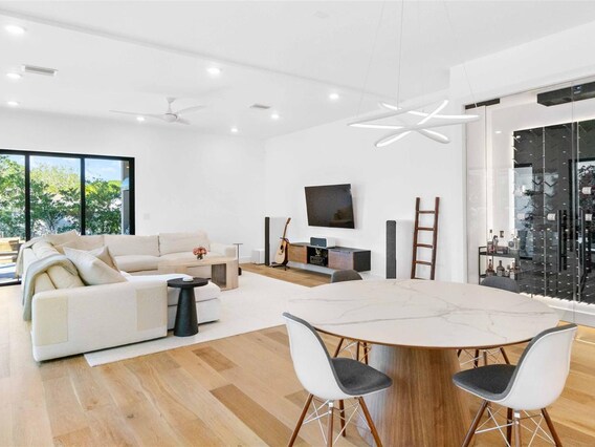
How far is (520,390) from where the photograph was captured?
64.2 inches

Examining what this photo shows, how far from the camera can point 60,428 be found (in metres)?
2.32

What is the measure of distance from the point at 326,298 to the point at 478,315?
2.80 ft

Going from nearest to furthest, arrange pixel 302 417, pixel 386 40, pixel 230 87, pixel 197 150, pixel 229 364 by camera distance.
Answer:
1. pixel 302 417
2. pixel 229 364
3. pixel 386 40
4. pixel 230 87
5. pixel 197 150

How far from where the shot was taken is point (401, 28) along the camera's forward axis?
3732 mm

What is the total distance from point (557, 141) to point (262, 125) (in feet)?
17.1

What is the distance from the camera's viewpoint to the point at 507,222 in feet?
15.8

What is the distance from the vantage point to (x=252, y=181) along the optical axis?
947cm

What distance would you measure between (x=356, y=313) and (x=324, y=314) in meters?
0.17

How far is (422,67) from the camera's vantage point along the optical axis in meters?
4.74

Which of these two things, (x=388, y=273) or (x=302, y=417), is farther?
(x=388, y=273)

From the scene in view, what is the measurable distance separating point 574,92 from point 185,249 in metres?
6.33

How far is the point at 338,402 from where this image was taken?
2.49 meters

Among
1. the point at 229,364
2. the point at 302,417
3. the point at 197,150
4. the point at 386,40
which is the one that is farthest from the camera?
the point at 197,150

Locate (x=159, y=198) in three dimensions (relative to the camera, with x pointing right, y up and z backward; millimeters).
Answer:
(-2873, 513, -8008)

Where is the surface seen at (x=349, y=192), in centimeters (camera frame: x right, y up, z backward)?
(96, 57, -718)

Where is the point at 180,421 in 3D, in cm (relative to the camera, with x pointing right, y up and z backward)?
(-74, -125, -243)

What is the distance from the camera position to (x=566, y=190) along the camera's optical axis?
4362 millimetres

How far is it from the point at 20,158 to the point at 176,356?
5.50 metres

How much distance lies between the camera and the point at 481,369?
1.99 m

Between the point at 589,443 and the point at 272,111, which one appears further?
the point at 272,111

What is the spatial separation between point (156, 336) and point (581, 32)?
5.14m
